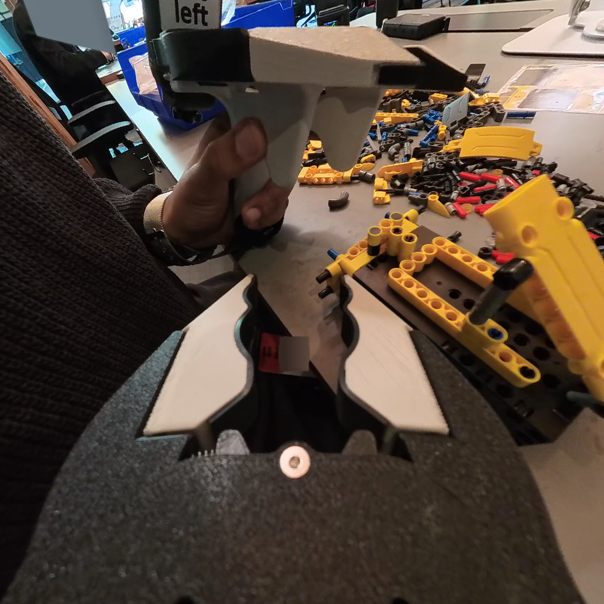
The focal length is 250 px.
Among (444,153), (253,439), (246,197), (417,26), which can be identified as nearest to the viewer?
(253,439)

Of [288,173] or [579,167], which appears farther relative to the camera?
[579,167]

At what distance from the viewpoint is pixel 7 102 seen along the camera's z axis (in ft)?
0.48

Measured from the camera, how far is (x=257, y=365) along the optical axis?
0.545 ft

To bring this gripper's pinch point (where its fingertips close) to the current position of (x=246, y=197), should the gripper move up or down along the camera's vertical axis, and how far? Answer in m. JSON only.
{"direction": "up", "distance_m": 0.063}

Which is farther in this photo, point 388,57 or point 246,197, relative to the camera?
point 246,197

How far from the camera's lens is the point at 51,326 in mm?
128

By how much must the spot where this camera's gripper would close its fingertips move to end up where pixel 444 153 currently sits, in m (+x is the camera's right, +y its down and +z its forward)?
(0.133, -0.124, 0.084)

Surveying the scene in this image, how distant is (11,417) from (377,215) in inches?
9.83

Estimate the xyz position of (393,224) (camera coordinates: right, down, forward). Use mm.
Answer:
(50, -43, 140)

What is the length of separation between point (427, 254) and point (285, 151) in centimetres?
8.9

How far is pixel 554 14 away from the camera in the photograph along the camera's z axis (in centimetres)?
41.8

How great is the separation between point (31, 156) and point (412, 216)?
0.766ft

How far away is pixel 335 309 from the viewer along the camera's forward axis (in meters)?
0.17

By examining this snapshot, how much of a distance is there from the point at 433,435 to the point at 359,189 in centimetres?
23.3

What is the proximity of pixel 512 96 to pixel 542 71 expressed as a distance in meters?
0.07

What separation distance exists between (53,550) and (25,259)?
0.14 metres

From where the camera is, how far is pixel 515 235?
0.08 meters

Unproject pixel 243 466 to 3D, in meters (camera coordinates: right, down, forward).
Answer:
(-0.012, 0.033, 0.051)

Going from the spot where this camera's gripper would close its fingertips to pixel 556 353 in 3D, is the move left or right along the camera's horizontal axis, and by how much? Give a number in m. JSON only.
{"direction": "right", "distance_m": 0.104}

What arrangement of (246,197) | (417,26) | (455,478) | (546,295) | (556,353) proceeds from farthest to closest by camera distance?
(417,26), (246,197), (556,353), (546,295), (455,478)

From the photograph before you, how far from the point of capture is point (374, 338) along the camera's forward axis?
0.09 metres

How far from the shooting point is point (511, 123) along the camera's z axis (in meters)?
0.26

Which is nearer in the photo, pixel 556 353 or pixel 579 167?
pixel 556 353

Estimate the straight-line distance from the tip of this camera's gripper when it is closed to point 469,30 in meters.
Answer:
0.66

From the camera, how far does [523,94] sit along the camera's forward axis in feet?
0.94

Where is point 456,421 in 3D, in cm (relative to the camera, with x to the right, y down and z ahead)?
(3.9, 3.0, 6.4)
